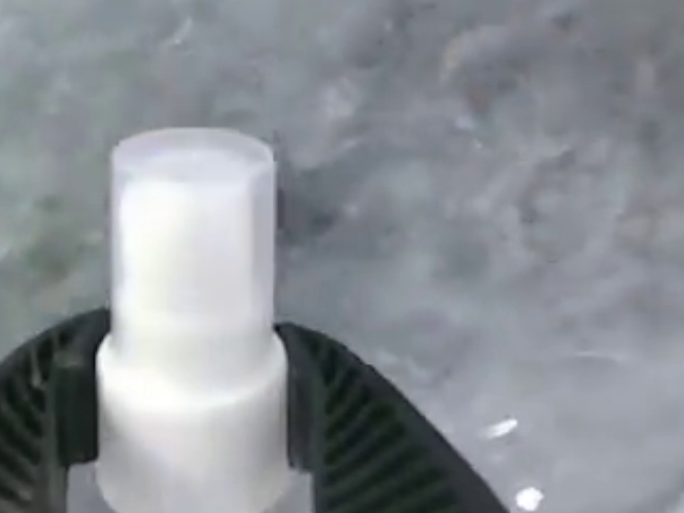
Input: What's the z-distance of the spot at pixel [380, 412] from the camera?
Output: roughly 11.8 cm
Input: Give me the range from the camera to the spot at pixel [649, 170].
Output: roughly 17.4 cm
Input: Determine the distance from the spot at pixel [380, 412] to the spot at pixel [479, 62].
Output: roughly 7.6 cm
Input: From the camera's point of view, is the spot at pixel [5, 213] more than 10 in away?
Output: no
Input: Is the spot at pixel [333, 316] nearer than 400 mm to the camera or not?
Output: yes
